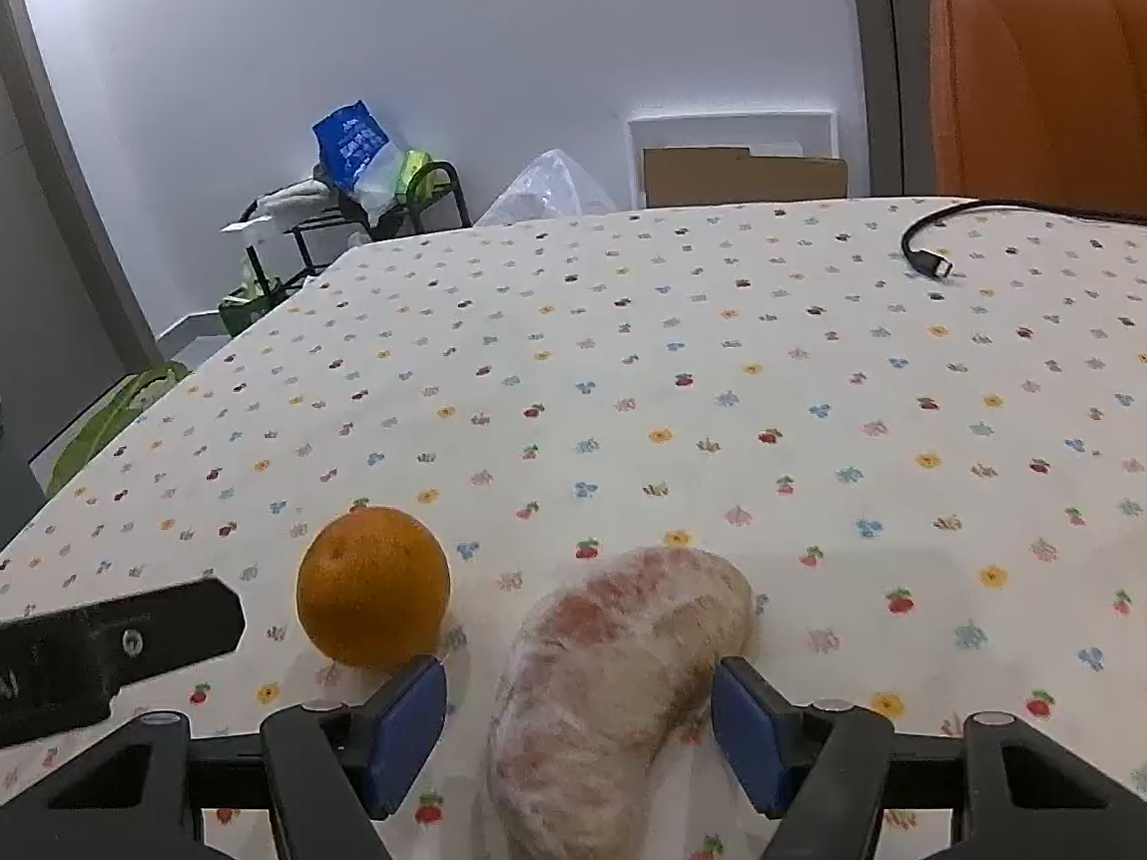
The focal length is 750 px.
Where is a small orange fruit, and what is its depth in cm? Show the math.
Location: (374, 576)
Edge pixels: (368, 666), (378, 507)
Span in the image = sqrt((378 - 368)^2 + (666 - 507)^2) = 159 px
Physical span: about 4.1 cm
Depth = focal length * physical span / span in the image = 750 * 4.1 / 159 = 19.3 cm
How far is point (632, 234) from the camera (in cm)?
40.0
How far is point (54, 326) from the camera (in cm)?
211.1
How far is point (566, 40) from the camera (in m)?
1.428
